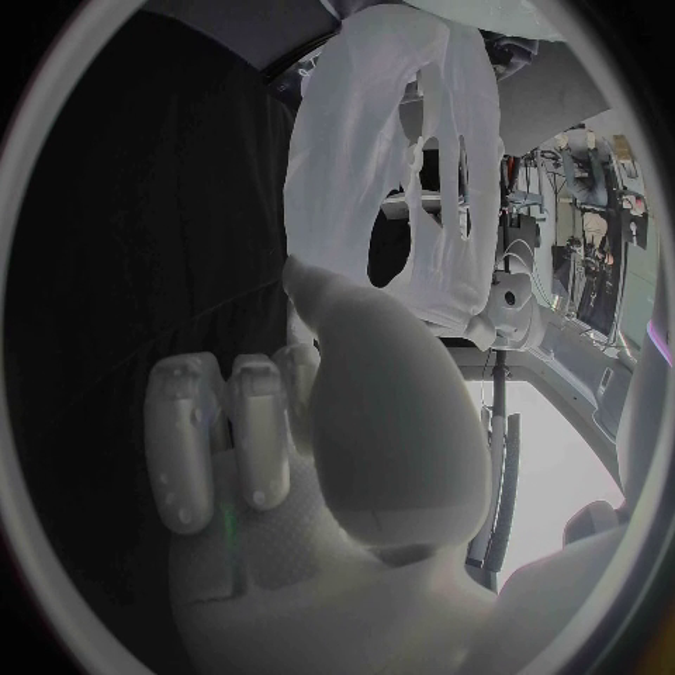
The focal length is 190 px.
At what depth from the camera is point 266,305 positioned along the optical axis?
665 mm

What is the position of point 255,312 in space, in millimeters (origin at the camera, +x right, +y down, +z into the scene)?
(-261, -67, 610)

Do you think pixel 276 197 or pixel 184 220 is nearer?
pixel 184 220

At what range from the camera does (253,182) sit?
0.525 m

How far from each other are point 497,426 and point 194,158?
103.1cm

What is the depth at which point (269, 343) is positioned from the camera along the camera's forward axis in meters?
0.691

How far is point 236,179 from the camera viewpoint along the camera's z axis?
458 millimetres

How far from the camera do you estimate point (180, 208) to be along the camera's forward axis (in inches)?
12.52

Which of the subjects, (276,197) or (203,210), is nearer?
(203,210)

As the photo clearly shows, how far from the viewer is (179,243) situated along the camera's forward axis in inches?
13.05

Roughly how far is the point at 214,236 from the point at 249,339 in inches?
11.06

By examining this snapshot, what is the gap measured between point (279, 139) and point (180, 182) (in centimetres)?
49.0

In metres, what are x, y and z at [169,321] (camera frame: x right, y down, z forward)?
(-0.362, -0.029, 0.329)

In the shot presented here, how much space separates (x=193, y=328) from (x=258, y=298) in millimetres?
257

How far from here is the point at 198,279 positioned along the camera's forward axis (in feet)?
1.299

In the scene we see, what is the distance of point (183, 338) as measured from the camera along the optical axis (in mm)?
365

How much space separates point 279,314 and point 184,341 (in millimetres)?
403

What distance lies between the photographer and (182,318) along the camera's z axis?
360mm

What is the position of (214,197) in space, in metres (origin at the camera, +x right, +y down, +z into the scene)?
(-0.319, -0.304, 0.401)

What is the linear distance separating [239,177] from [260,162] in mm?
126
